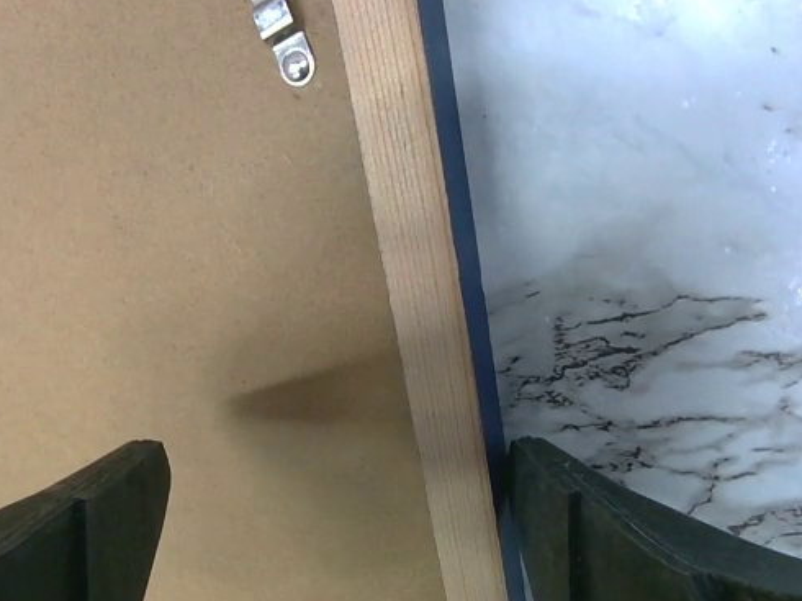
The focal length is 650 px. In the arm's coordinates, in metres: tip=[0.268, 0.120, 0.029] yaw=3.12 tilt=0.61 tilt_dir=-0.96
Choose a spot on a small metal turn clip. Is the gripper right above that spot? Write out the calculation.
Small metal turn clip: pixel (272, 15)
Spot straight below the gripper: (358, 430)
Offset right in the picture ~ -0.017 m
Offset up in the picture ~ 0.093 m
Picture right, in the arm's axes = (cos(yaw), sin(yaw)) = (cos(3.12), sin(3.12)) = (-1.000, 0.022)
Picture up, in the arm's axes = (-sin(yaw), cos(yaw)) = (-0.022, -1.000)
Move = offset right * picture right + offset up * picture up = -0.017 * (-1.000, 0.022) + 0.093 * (-0.022, -1.000) = (0.015, -0.093) m
Target = tip + move = (0.268, 0.120) + (0.015, -0.093) = (0.283, 0.027) m
Length of the move = sqrt(0.015**2 + (-0.093)**2) = 0.094 m
Lined up (within 0.02 m)? 0.094 >= 0.02, so no
